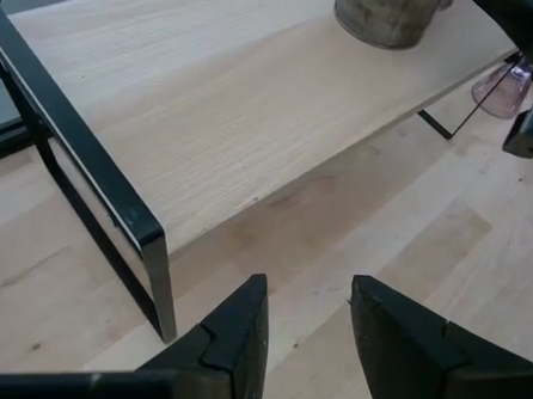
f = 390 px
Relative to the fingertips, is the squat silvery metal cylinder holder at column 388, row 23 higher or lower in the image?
In the image, the squat silvery metal cylinder holder at column 388, row 23 appears higher than the fingertips.
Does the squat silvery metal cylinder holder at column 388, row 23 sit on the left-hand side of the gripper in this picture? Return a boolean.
False
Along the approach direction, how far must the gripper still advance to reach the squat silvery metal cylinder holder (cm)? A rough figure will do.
23 centimeters more.
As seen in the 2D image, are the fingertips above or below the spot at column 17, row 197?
In the 2D image, the fingertips are below the spot at column 17, row 197.
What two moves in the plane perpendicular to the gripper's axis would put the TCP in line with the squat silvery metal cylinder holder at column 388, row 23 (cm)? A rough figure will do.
You'd move 8 centimeters right and 10 centimeters up.
